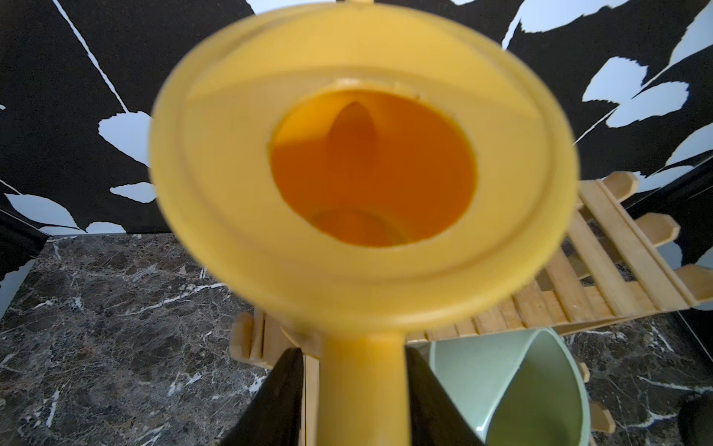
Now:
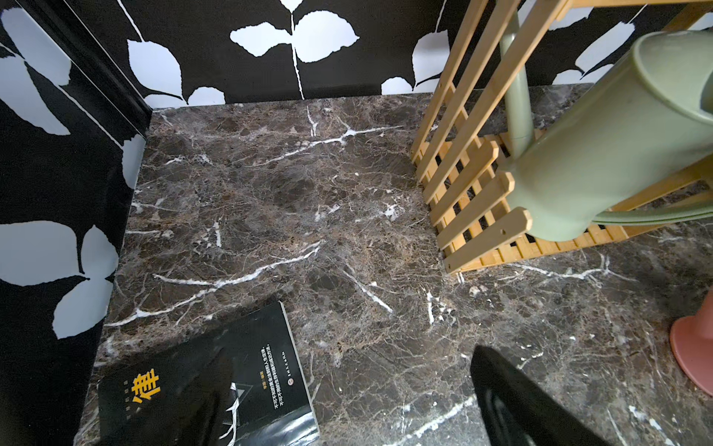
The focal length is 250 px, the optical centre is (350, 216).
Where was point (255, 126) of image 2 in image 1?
[145, 264]
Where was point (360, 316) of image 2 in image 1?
out of view
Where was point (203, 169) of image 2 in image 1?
[71, 317]
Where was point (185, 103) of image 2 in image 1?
[83, 231]
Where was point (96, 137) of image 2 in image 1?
out of view
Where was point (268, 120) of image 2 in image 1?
[161, 257]
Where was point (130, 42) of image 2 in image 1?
[8, 195]
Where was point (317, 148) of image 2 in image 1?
[201, 294]
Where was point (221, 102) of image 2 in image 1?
[121, 231]
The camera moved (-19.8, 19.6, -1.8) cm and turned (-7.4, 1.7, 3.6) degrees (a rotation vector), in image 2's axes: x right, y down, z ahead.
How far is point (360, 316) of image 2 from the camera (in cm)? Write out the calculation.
In image 1: out of view, so can't triangulate
Depth by eye ≈ 33.4 cm
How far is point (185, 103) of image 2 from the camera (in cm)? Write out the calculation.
In image 1: (83, 231)
Lens distortion: small, but non-square pixels can throw off triangulation
Depth by eye ≈ 46.4 cm
